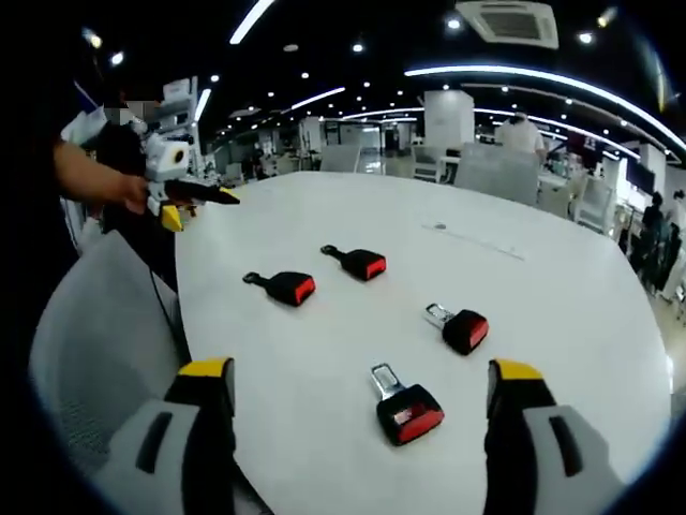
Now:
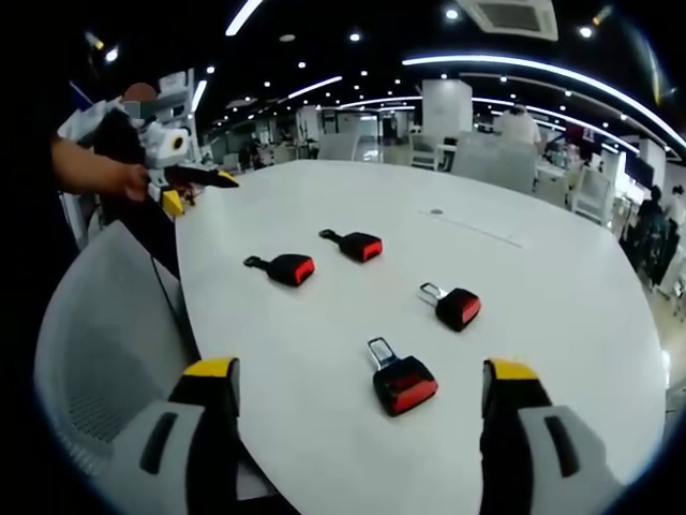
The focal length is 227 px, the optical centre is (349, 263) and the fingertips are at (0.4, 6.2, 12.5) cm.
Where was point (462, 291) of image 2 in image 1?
[470, 313]
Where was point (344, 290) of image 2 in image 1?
[346, 310]
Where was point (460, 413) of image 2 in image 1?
[466, 442]
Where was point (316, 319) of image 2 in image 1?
[317, 341]
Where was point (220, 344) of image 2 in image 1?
[216, 353]
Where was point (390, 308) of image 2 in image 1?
[395, 331]
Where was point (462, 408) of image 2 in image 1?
[468, 436]
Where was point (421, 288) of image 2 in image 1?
[427, 309]
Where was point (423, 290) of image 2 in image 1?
[429, 311]
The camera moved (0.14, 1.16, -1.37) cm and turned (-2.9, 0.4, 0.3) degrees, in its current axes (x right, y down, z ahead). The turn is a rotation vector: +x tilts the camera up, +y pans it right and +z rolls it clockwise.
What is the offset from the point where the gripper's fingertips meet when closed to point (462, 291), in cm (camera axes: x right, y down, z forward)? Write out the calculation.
In image 1: (470, 313)
Lens distortion: too large to triangulate
Estimated depth ≈ 26.9 cm
Right of the camera ≈ 14.7 cm
Down from the camera ≈ 3.6 cm
Offset = (right, down, depth) - fingertips = (14.7, 3.6, 26.9) - (0.4, 6.2, 12.5) = (14.3, -2.6, 14.4) cm
Between the fingers? no
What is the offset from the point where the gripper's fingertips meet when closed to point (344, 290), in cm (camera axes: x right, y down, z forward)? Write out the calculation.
In image 1: (346, 310)
Lens distortion: small
Corrected for the turn = (346, 310) rotated by (2.9, -0.4, -0.3) degrees = (345, 298)
Shift in y = 298 - 290 = 8 px, too small to triangulate
Estimated depth ≈ 33.2 cm
Right of the camera = (x - centre x) × depth / focal length = (344 - 349) × 33.2 / 227 = -0.7 cm
Down from the camera = (y - centre y) × depth / focal length = (290 - 263) × 33.2 / 227 = 3.9 cm
Offset = (right, down, depth) - fingertips = (-0.7, 3.9, 33.2) - (0.4, 6.2, 12.5) = (-1.1, -2.3, 20.7) cm
Between the fingers? no
